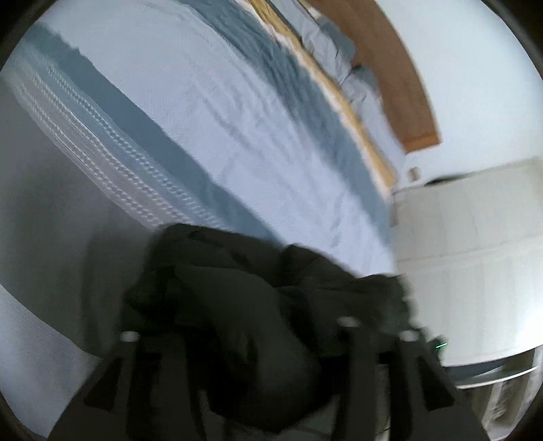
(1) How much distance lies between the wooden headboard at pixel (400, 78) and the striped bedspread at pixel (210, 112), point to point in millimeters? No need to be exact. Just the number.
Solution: 1219
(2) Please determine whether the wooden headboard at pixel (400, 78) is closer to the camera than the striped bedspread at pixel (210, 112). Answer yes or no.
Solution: No
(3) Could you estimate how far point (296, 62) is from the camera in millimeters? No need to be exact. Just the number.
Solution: 514
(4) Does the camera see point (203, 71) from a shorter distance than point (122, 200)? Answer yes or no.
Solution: No
